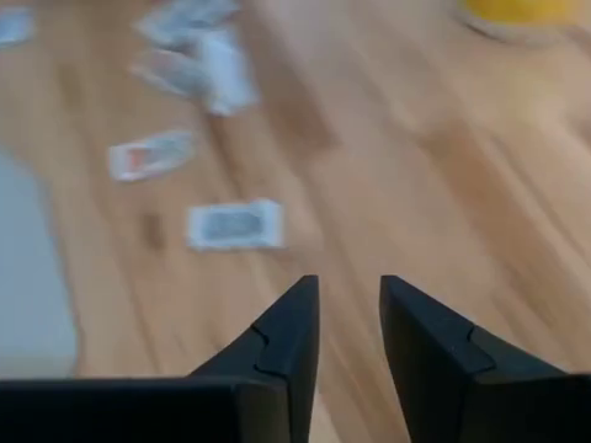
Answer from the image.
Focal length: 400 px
the spot at [166, 165] further than 30 in from cam
Format: JSON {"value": false}
distance from camera to the spot at [188, 343] in inches? Format: JSON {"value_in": 10.4}
What distance is the spot at [368, 53] from the camera at in inches? Format: JSON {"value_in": 11.9}
What depth would a depth sensor at the camera report for the spot at [257, 255] in inches? Format: JSON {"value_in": 10.7}
How much distance separates the camera from the spot at [228, 265] in inches? Format: JSON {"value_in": 10.8}
Give me the range from the camera to the spot at [219, 185]. Measure in inches. Format: JSON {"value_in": 11.6}
Find the distance between the spot at [139, 276] and the camera. Measure in inches. Format: JSON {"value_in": 11.3}
Length of the straight line joining the spot at [219, 185] and the spot at [228, 265] in inches? Format: JSON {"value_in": 2.4}
